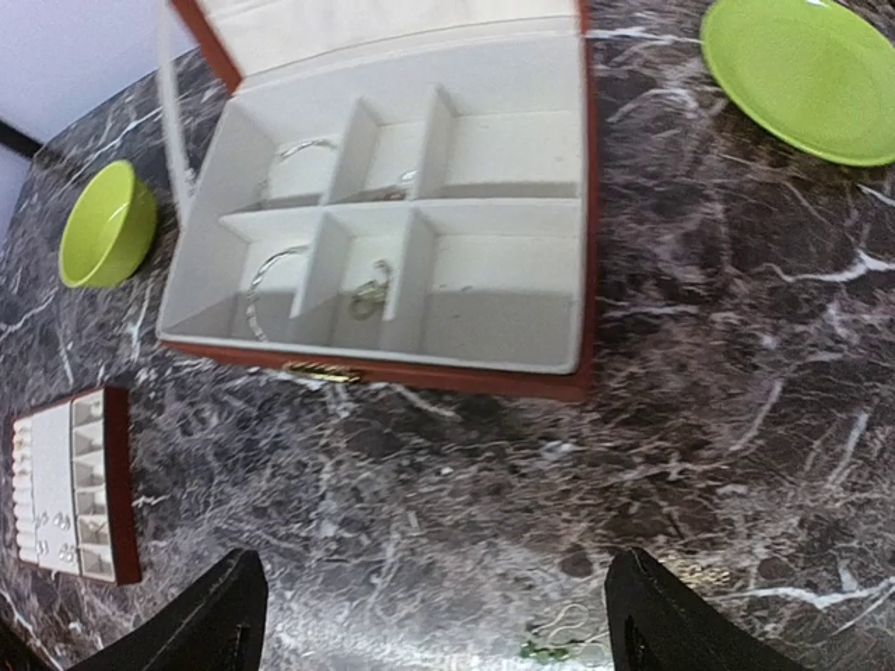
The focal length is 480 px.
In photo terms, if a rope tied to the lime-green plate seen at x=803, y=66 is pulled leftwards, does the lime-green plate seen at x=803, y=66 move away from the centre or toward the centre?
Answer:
Toward the centre
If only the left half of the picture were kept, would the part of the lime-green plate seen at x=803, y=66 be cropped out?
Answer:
Yes
